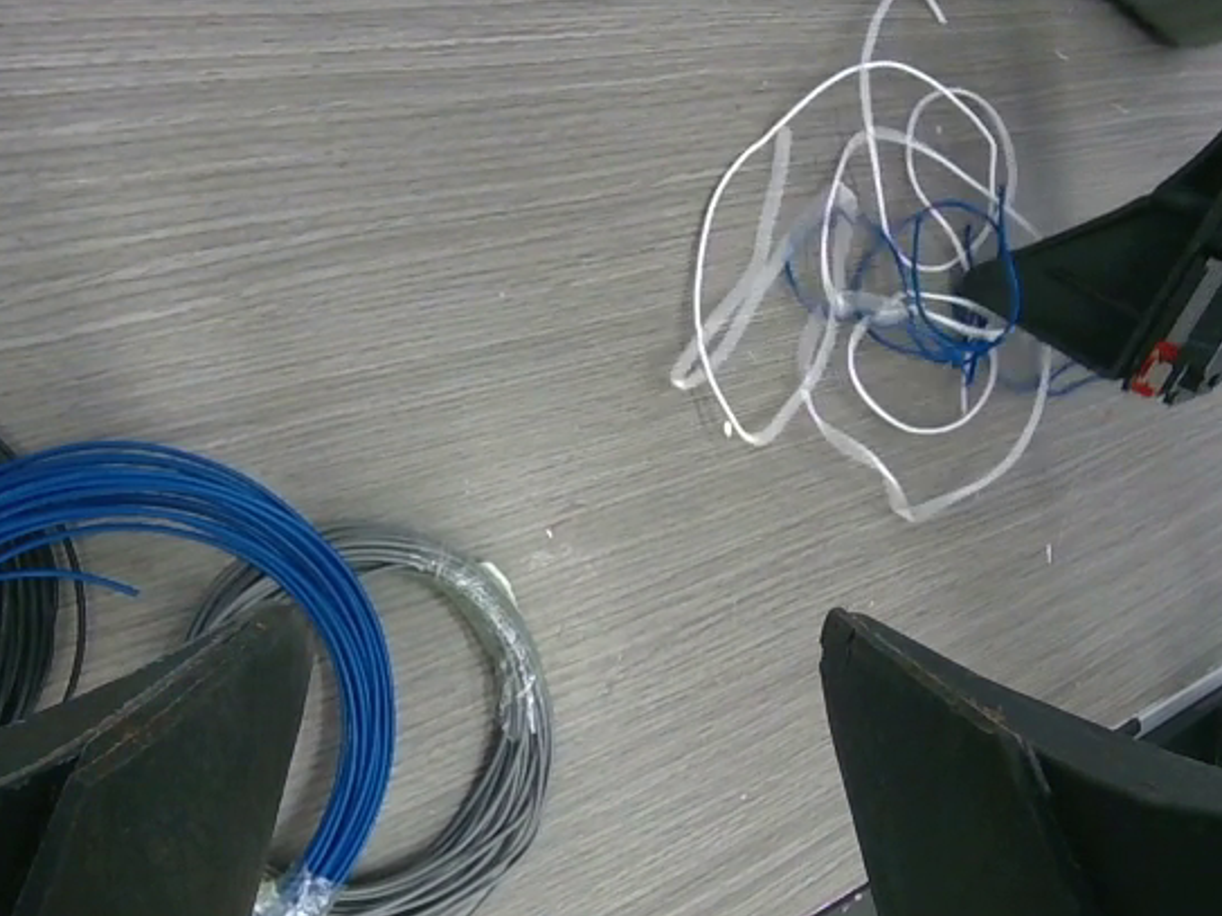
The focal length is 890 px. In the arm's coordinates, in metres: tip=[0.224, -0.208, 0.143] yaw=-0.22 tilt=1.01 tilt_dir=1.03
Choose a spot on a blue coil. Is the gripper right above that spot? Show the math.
Blue coil: at (91, 489)
Where the gripper would land: (377, 601)
Error right in the picture: about -0.075 m
Error up in the picture: about 0.028 m
Picture right, in the arm's axes = (cos(yaw), sin(yaw)) = (cos(-0.22), sin(-0.22)) = (0.976, -0.218)
Picture up, in the arm's axes = (-sin(yaw), cos(yaw)) = (0.218, 0.976)
Move = error right * picture right + error up * picture up = -0.075 * (0.976, -0.218) + 0.028 * (0.218, 0.976) = (-0.067, 0.044) m
Goal = tip + move = (0.224, -0.208) + (-0.067, 0.044) = (0.157, -0.164) m
Length of the move = sqrt((-0.067)^2 + 0.044^2) = 0.080 m
Lined up (within 0.02 m)? 0.080 >= 0.02, so no
